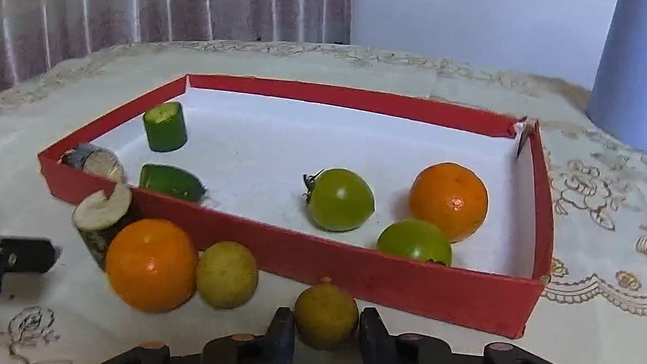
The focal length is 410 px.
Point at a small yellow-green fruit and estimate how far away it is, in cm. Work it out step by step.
Pixel: (326, 314)
Edges: (297, 299), (351, 335)
Apparent span = √((351 − 297)² + (335 − 299)²) = 65 px
True span ≈ 2.2 cm
Depth = focal length × true span / apparent span = 410 × 2.2 / 65 = 13.9 cm
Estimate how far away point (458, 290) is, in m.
0.156
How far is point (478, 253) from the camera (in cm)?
21.0
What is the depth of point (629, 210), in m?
0.249
